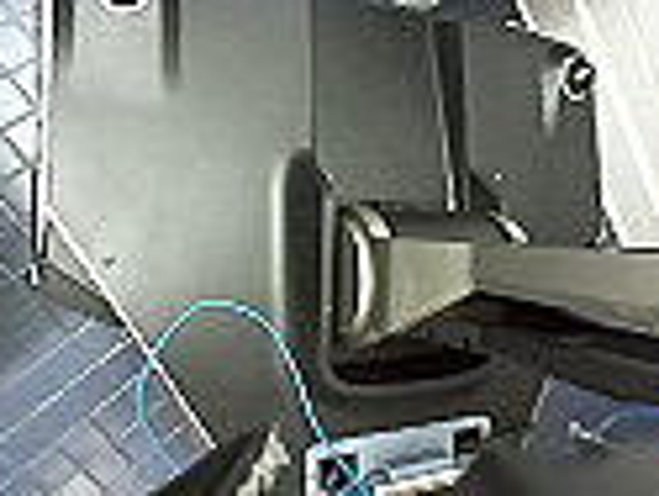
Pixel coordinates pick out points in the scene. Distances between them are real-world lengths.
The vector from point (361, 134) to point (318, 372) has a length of 0.260 m.
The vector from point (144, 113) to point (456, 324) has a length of 0.304 m.
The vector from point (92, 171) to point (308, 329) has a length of 0.222 m.
